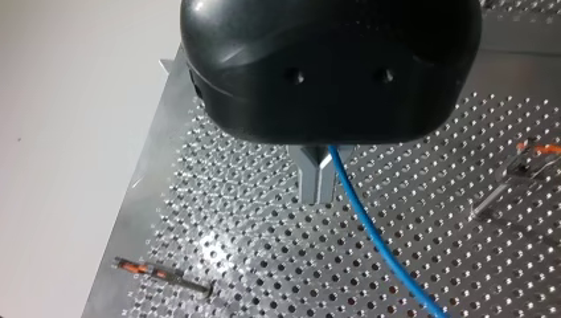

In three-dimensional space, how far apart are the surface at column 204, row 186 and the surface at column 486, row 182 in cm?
32.3 centimeters
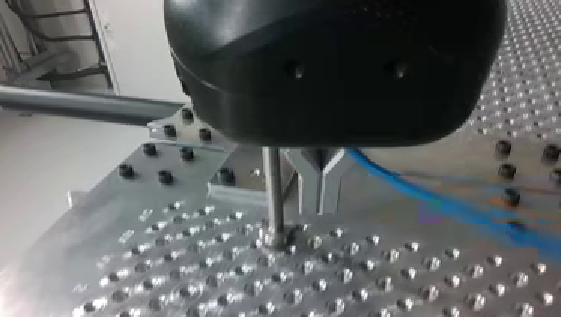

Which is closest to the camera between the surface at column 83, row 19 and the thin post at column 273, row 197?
the thin post at column 273, row 197
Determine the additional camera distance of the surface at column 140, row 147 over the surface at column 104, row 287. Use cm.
11.9 centimeters
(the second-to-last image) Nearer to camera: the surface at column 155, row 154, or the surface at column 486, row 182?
the surface at column 486, row 182
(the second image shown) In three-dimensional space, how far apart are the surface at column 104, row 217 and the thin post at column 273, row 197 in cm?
11.0 centimeters
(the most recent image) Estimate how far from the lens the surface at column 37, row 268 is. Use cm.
23.8 centimeters
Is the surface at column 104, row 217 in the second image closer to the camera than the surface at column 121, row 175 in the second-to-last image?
yes
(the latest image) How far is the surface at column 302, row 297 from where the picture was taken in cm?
21.2 centimeters
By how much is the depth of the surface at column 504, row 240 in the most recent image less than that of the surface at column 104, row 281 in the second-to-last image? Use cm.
22.3 centimeters
